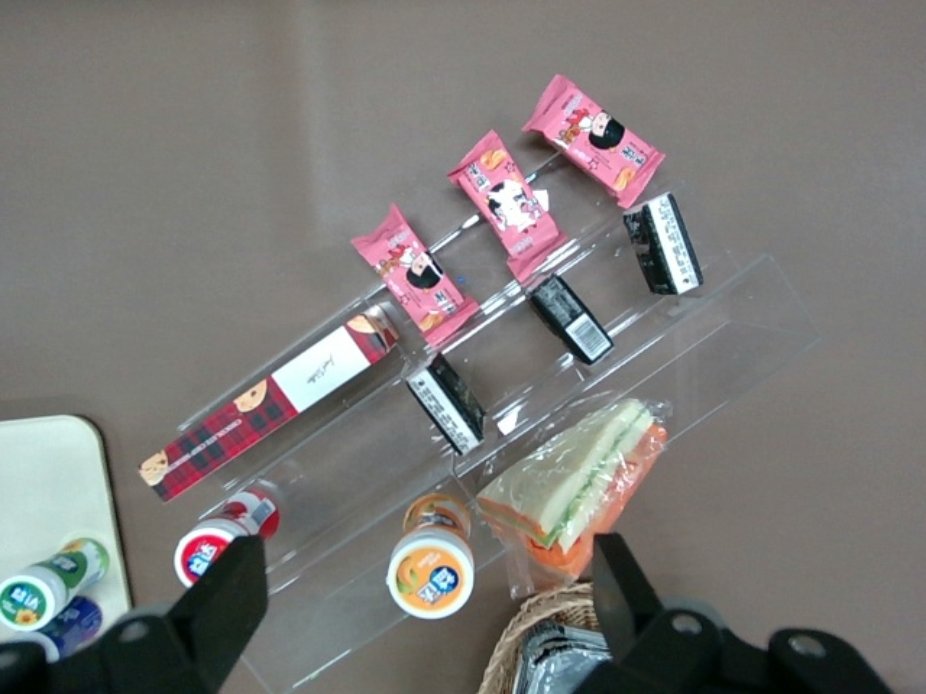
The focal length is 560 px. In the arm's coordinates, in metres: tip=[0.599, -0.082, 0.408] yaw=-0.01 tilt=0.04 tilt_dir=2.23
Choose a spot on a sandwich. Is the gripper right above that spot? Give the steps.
Sandwich: at (580, 485)
Spot straight below the gripper: (472, 361)
Offset right in the picture ≈ 0.074 m
Offset up in the picture ≈ -0.053 m
Picture right, in the arm's axes = (cos(yaw), sin(yaw)) = (cos(-0.01), sin(-0.01)) = (1.000, -0.010)
Picture up, in the arm's axes = (-sin(yaw), cos(yaw)) = (0.010, 1.000)
Move = offset right × picture right + offset up × picture up = 0.074 × (1.000, -0.010) + (-0.053) × (0.010, 1.000) = (0.073, -0.054) m
Goal = tip + move = (0.599, -0.082) + (0.073, -0.054) = (0.672, -0.136) m
Length of the move = √(0.073² + (-0.054)²) = 0.091 m
Lined up (within 0.02 m)? 0.091 ≥ 0.02, so no
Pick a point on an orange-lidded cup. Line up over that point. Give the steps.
Orange-lidded cup: at (428, 571)
Spot straight below the gripper: (472, 361)
Offset right in the picture ≈ -0.024 m
Offset up in the picture ≈ -0.106 m
Picture right, in the arm's axes = (cos(yaw), sin(yaw)) = (cos(-0.01), sin(-0.01)) = (1.000, -0.010)
Picture up, in the arm's axes = (-sin(yaw), cos(yaw)) = (0.010, 1.000)
Move = offset right × picture right + offset up × picture up = -0.024 × (1.000, -0.010) + (-0.106) × (0.010, 1.000) = (-0.025, -0.106) m
Goal = tip + move = (0.599, -0.082) + (-0.025, -0.106) = (0.574, -0.188) m
Length of the move = √((-0.025)² + (-0.106)²) = 0.109 m
Lined up before moving (within 0.02 m)? 0.109 ≥ 0.02, so no
